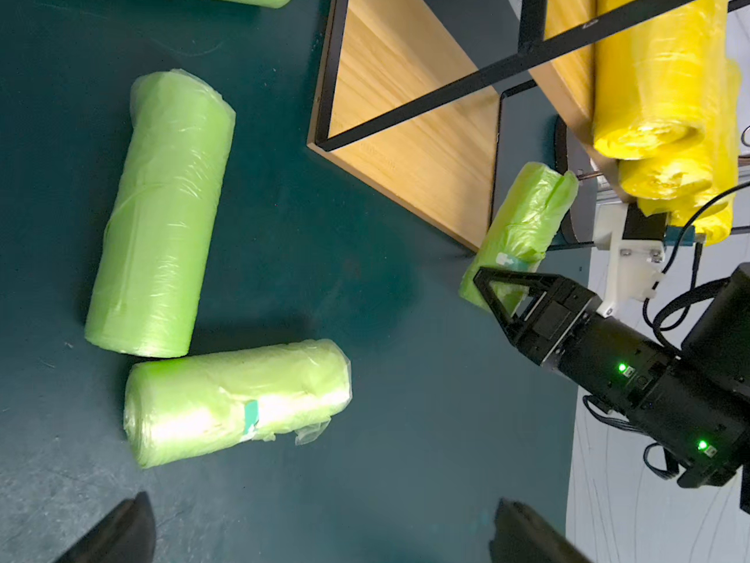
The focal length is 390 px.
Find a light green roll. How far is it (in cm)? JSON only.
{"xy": [201, 403], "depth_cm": 20.8}
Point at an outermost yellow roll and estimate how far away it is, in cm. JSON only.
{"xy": [651, 63], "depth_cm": 19.6}
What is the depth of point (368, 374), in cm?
35.5
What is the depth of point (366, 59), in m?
0.335
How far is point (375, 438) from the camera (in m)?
0.362
